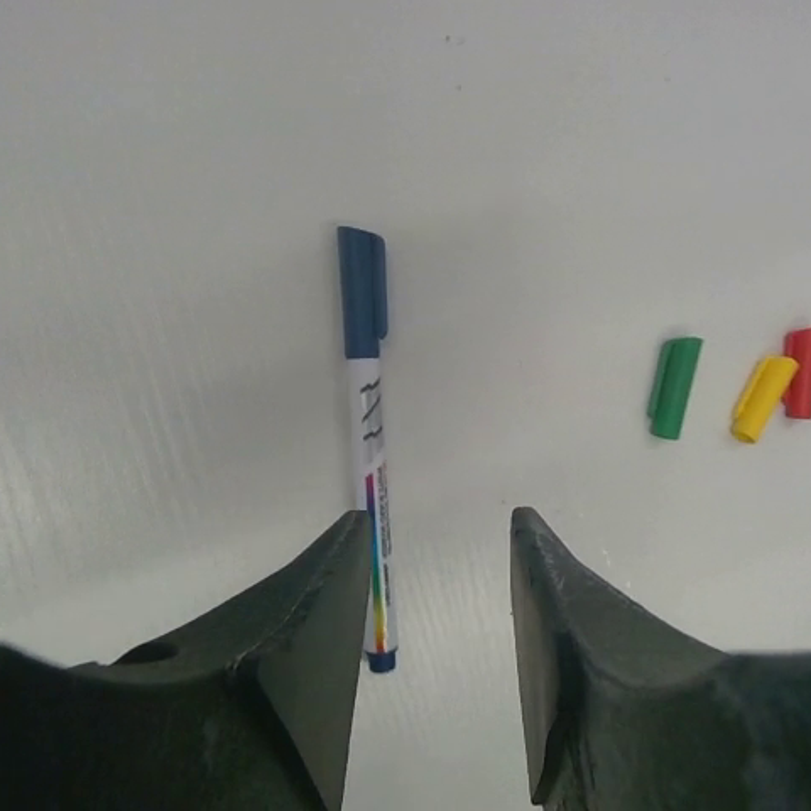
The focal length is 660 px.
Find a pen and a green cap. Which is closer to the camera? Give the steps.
Pen: pixel (360, 249), depth ≈ 20.2 cm
Green cap: pixel (676, 367), depth ≈ 25.8 cm
Compare the depths: 20.2 < 25.8
Closer to the camera: pen
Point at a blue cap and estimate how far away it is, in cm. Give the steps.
Pixel: (364, 304)
Edges: (360, 231), (366, 357)
Size in the image = √((366 - 360)² + (357 - 231)²) = 126 px
Physical size ≈ 3.9 cm
Distance = focal length × physical size / size in the image = 660 × 3.9 / 126 = 20.4 cm
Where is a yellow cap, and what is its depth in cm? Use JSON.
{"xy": [774, 372], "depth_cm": 28.2}
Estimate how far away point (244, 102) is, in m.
0.196
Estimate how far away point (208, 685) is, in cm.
6.1
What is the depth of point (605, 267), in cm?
25.3
